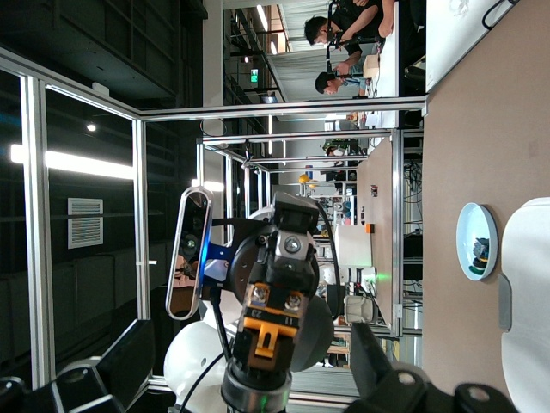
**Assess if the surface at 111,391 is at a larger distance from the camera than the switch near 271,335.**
no

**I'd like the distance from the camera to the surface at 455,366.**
95.5 cm

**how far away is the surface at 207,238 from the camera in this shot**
30.1 cm

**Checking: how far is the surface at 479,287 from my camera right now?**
79.4 cm

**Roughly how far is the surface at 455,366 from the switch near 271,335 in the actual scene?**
103.6 cm

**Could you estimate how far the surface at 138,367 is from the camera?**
13.3 cm

